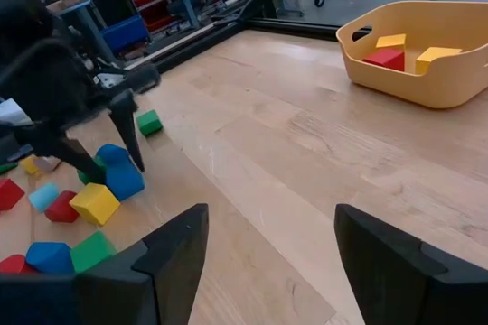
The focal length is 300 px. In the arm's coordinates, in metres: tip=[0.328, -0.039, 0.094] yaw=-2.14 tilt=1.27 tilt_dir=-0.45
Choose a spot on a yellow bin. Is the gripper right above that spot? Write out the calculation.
Yellow bin: at (478, 27)
Spot straight below the gripper: below the picture
Gap right in the picture ≈ 0.208 m
Gap up in the picture ≈ 0.234 m
Picture right, in the arm's axes = (cos(yaw), sin(yaw)) = (cos(-2.14), sin(-2.14)) = (-0.539, -0.842)
Picture up, in the arm's axes = (-sin(yaw), cos(yaw)) = (0.842, -0.539)
Move = gap right * picture right + gap up * picture up = 0.208 * (-0.539, -0.842) + 0.234 * (0.842, -0.539) = (0.085, -0.301) m
New position = tip + move = (0.328, -0.039) + (0.085, -0.301) = (0.413, -0.340) m
Length of the move = sqrt(0.085^2 + (-0.301)^2) = 0.313 m
Lined up (within 0.02 m)? 0.313 >= 0.02, so no
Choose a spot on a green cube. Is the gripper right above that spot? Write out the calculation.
Green cube: at (94, 249)
Spot straight below the gripper: below the picture
Gap right in the picture ≈ -0.174 m
Gap up in the picture ≈ 0.073 m
Picture right, in the arm's axes = (cos(yaw), sin(yaw)) = (cos(-2.14), sin(-2.14)) = (-0.539, -0.842)
Picture up, in the arm's axes = (-sin(yaw), cos(yaw)) = (0.842, -0.539)
Move = gap right * picture right + gap up * picture up = -0.174 * (-0.539, -0.842) + 0.073 * (0.842, -0.539) = (0.155, 0.107) m
New position = tip + move = (0.328, -0.039) + (0.155, 0.107) = (0.483, 0.068) m
Length of the move = sqrt(0.155^2 + 0.107^2) = 0.188 m
Lined up (within 0.02 m)? 0.188 >= 0.02, so no
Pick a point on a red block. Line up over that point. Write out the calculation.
Red block: at (4, 193)
Spot straight below the gripper: below the picture
Gap right in the picture ≈ -0.367 m
Gap up in the picture ≈ 0.196 m
Picture right, in the arm's axes = (cos(yaw), sin(yaw)) = (cos(-2.14), sin(-2.14)) = (-0.539, -0.842)
Picture up, in the arm's axes = (-sin(yaw), cos(yaw)) = (0.842, -0.539)
Move = gap right * picture right + gap up * picture up = -0.367 * (-0.539, -0.842) + 0.196 * (0.842, -0.539) = (0.363, 0.203) m
New position = tip + move = (0.328, -0.039) + (0.363, 0.203) = (0.691, 0.164) m
Length of the move = sqrt(0.363^2 + 0.203^2) = 0.416 m
Lined up before the move (within 0.02 m)? 0.416 >= 0.02, so no
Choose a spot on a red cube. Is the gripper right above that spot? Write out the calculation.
Red cube: at (60, 212)
Spot straight below the gripper: below the picture
Gap right in the picture ≈ -0.250 m
Gap up in the picture ≈ 0.138 m
Picture right, in the arm's axes = (cos(yaw), sin(yaw)) = (cos(-2.14), sin(-2.14)) = (-0.539, -0.842)
Picture up, in the arm's axes = (-sin(yaw), cos(yaw)) = (0.842, -0.539)
Move = gap right * picture right + gap up * picture up = -0.250 * (-0.539, -0.842) + 0.138 * (0.842, -0.539) = (0.251, 0.136) m
New position = tip + move = (0.328, -0.039) + (0.251, 0.136) = (0.579, 0.097) m
Length of the move = sqrt(0.251^2 + 0.136^2) = 0.285 m
Lined up (within 0.02 m)? 0.285 >= 0.02, so no
